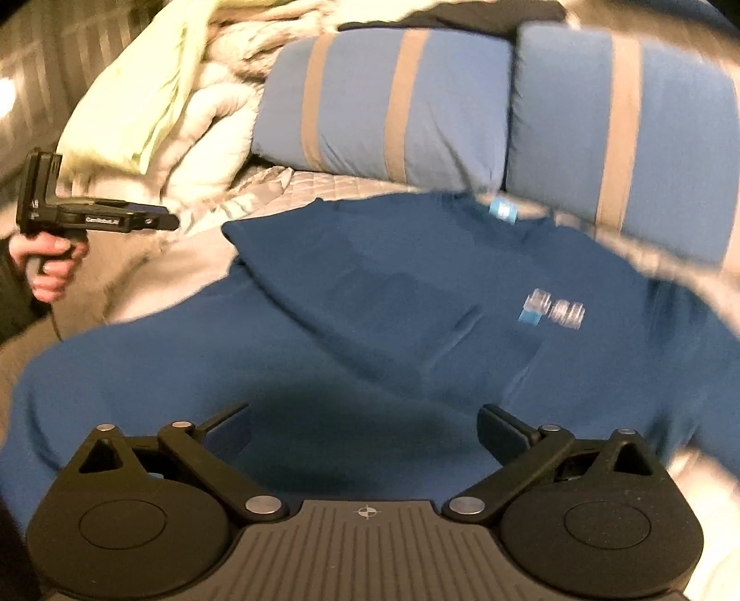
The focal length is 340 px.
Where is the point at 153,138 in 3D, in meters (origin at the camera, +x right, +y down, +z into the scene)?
(-0.401, -0.344, 0.486)

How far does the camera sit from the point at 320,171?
70.0 centimetres

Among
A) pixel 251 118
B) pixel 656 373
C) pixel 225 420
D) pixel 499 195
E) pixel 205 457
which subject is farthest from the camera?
pixel 251 118

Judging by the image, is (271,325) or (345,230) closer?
(271,325)

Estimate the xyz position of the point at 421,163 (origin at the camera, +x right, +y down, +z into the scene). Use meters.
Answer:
(0.089, -0.272, 0.541)

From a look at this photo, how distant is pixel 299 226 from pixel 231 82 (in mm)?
528

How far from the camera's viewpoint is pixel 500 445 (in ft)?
0.343

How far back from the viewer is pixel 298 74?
580 millimetres

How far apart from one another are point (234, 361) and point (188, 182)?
0.541 meters

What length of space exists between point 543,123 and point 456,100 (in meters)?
0.145

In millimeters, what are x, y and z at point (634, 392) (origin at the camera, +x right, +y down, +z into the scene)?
(208, 54, 210)

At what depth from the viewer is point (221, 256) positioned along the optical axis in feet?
1.606

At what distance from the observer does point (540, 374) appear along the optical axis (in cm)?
24.9

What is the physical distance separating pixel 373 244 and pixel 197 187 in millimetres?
478

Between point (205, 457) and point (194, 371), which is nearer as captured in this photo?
point (205, 457)

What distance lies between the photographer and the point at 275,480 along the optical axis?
20.4 centimetres

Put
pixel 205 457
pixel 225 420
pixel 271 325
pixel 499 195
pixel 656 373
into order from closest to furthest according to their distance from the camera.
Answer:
pixel 205 457
pixel 225 420
pixel 656 373
pixel 271 325
pixel 499 195

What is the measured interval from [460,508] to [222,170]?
0.779 meters

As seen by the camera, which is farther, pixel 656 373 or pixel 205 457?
pixel 656 373

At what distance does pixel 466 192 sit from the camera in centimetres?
51.8

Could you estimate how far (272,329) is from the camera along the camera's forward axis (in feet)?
1.076

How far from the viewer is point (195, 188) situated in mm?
638

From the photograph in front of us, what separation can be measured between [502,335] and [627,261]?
230 millimetres
